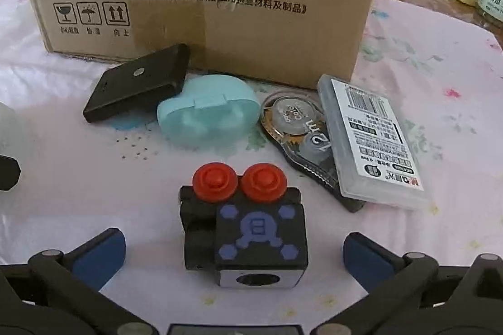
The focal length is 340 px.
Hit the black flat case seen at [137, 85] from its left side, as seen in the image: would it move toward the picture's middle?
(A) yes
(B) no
(A)
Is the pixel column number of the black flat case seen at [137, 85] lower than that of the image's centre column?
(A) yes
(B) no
(A)
